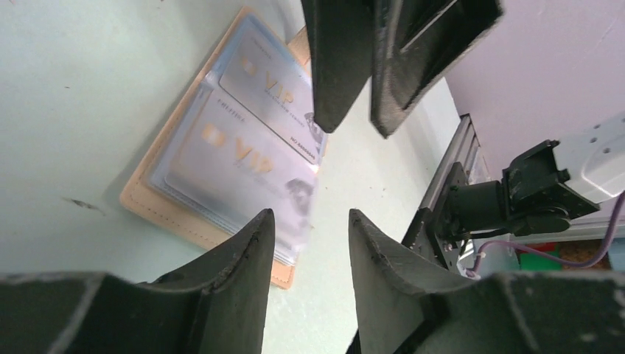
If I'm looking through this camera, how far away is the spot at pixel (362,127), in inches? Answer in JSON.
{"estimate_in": 12}
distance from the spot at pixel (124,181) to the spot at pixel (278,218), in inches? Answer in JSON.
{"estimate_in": 3}
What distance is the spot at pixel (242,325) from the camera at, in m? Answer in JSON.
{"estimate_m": 0.08}
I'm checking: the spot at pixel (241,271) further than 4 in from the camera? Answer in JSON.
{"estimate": false}
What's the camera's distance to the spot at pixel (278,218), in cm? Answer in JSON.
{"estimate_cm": 19}
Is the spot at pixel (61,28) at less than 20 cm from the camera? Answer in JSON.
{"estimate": true}
